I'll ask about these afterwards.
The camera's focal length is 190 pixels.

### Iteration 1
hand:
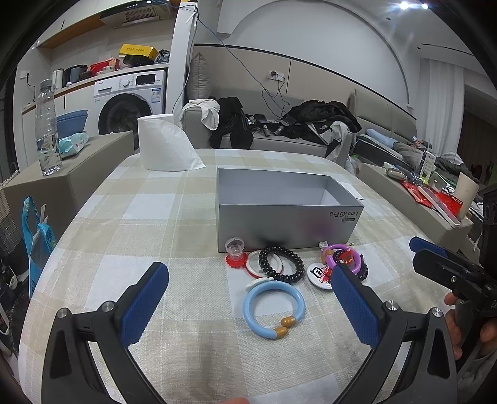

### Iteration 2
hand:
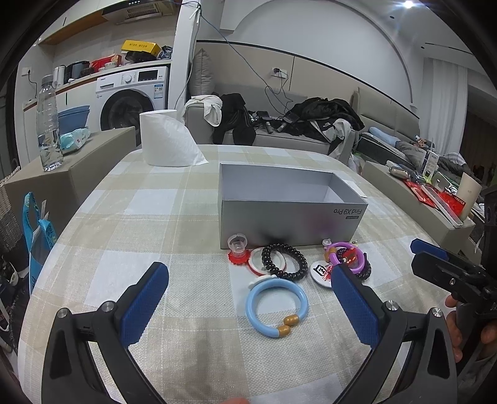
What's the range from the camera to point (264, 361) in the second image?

Approx. 112 millimetres


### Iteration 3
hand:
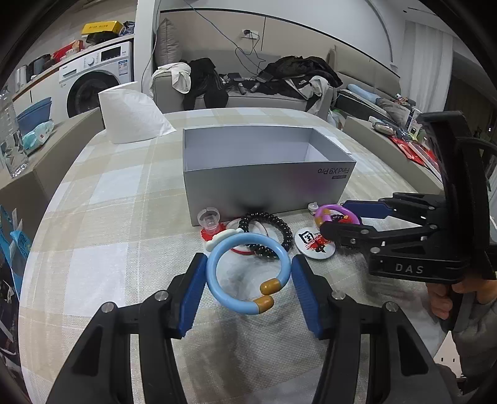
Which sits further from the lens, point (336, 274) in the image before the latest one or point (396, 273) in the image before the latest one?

Point (396, 273) in the image before the latest one


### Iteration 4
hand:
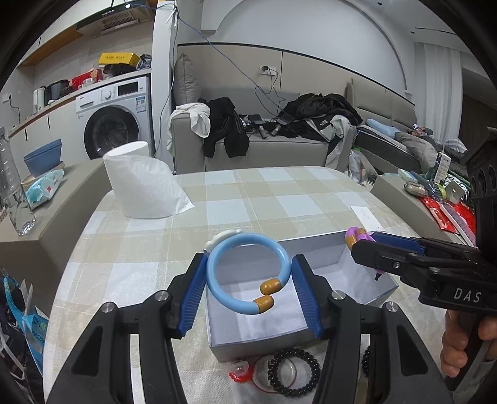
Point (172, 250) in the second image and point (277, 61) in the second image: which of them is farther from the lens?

Point (277, 61) in the second image

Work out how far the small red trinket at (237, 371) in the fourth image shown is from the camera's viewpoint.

Approx. 128 millimetres

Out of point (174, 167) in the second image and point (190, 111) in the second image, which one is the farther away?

Point (190, 111) in the second image

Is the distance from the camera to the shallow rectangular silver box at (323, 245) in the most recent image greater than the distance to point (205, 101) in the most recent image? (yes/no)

No

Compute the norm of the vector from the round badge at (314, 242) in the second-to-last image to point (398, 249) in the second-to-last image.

Approx. 86 millimetres

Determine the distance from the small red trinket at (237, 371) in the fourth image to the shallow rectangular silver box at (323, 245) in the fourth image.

Approx. 168 millimetres

